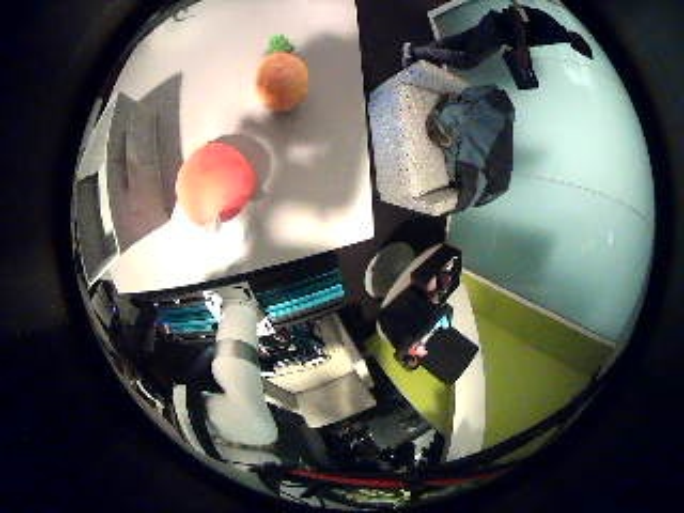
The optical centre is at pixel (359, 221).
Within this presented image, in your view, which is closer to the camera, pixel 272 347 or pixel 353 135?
pixel 353 135

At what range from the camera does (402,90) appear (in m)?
0.67

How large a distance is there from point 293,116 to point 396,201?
0.86 metres

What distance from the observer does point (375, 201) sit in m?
1.26

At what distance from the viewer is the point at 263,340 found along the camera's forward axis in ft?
1.44

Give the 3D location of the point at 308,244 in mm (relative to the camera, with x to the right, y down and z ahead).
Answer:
(-112, 55, 322)

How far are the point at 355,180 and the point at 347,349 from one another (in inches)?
46.07

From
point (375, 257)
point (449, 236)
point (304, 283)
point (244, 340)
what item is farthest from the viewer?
point (449, 236)

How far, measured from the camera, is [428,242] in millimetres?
1750

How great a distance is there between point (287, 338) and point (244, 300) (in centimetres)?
29.8

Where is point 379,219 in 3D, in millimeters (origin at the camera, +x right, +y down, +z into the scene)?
(142, 5, 1327)

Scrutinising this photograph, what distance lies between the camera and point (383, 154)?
0.98m

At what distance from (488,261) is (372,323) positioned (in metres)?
1.53

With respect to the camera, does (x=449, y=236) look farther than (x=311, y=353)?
Yes

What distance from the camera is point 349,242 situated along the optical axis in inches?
14.50

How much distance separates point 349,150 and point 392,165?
0.68 metres

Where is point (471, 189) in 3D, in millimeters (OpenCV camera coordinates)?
(647, -174, 828)

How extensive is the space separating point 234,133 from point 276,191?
132 millimetres

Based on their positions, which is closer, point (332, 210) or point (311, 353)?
point (332, 210)

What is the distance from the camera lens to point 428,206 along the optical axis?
0.79m

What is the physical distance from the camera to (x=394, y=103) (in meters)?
0.75

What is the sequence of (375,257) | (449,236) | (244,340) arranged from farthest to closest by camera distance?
(449,236) → (375,257) → (244,340)

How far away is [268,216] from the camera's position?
270 mm
